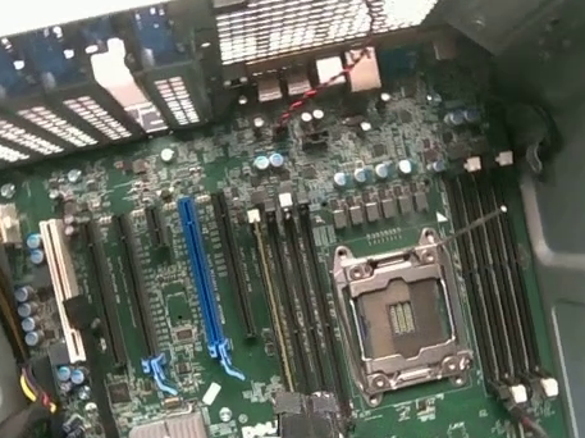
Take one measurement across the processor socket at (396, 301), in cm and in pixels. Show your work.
Physical size ≈ 8.4 cm
Opposite edges: (386, 252), (415, 384)
Size in pixels = √((415 - 386)² + (384 - 252)²) = 135 px
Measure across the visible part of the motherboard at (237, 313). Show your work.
Physical size ≈ 31.9 cm
Opposite edges: (33, 353), (529, 257)
Size in pixels = √((529 - 33)² + (353 - 257)²) = 505 px
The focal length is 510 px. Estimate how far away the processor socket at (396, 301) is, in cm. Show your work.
Depth = focal length × physical size / size in pixels = 510 × 8.4 / 135 = 31.7 cm
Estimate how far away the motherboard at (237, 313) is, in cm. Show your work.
Depth = focal length × physical size / size in pixels = 510 × 31.9 / 505 = 32.2 cm
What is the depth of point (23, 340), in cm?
30.7
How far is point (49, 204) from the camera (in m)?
0.309
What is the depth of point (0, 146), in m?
0.261
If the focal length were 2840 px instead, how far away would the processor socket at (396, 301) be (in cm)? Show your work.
Depth = focal length × physical size / size in pixels = 2840 × 8.4 / 135 = 176.7 cm
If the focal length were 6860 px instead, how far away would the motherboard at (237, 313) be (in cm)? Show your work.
Depth = focal length × physical size / size in pixels = 6860 × 31.9 / 505 = 433.3 cm
